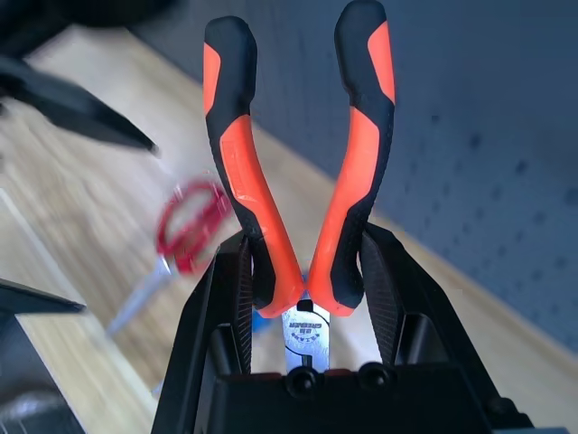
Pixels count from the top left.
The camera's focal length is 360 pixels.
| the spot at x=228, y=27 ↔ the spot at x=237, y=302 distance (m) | 0.08 |
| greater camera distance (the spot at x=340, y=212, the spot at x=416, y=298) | spot at x=340, y=212 |
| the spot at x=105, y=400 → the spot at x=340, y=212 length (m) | 0.27 |
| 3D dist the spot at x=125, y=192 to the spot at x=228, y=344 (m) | 0.31 |
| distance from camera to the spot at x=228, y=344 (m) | 0.08 |
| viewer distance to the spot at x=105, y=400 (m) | 0.27 |
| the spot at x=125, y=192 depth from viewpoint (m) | 0.35 |
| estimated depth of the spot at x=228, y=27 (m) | 0.10 |
